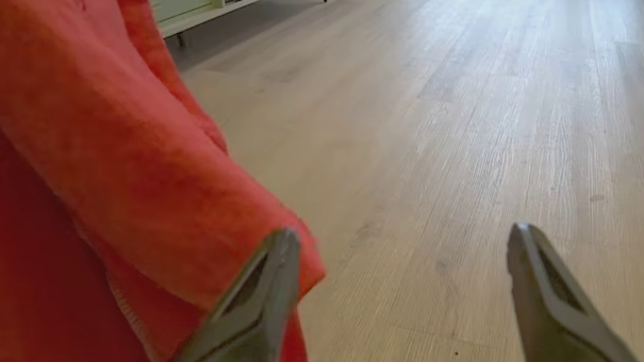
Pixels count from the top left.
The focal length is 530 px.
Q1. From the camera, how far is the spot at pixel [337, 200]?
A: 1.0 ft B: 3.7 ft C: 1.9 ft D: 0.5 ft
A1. B

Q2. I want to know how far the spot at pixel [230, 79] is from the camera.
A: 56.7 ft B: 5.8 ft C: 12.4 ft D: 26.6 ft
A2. B

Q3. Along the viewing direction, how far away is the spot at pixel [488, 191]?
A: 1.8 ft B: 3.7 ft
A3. B

